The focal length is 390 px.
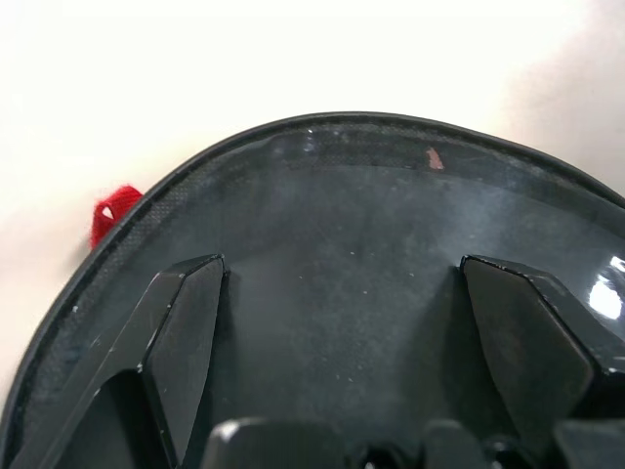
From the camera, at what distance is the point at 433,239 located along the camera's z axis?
0.111 metres

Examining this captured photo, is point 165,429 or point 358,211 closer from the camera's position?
point 165,429

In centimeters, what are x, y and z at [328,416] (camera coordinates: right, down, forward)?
(0.4, 4.2, 8.9)

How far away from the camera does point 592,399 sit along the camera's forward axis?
5.9 cm

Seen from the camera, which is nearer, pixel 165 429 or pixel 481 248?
pixel 165 429

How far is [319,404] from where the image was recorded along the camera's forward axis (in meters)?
0.090

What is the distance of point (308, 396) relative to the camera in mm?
90

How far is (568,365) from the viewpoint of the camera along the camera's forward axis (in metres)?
0.062

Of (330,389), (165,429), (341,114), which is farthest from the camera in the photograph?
(341,114)

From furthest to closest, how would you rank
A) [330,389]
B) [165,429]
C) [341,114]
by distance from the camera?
[341,114] > [330,389] > [165,429]

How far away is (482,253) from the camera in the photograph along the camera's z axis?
0.359 ft

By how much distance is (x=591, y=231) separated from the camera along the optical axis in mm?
113

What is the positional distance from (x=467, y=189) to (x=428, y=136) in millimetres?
22

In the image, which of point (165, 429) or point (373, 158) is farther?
point (373, 158)

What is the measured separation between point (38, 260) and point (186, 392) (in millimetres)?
80

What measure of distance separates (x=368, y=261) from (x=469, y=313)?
0.097 feet

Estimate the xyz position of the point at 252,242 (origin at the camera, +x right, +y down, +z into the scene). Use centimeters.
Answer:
(-1.7, 0.2, 10.8)

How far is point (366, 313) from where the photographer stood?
100 millimetres

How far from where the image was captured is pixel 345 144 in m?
0.123

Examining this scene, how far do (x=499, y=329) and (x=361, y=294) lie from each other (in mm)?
34

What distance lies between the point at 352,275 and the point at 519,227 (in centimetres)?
5.3

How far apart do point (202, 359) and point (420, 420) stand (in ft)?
0.171

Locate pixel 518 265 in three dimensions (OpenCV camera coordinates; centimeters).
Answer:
(4.8, 0.7, 8.9)
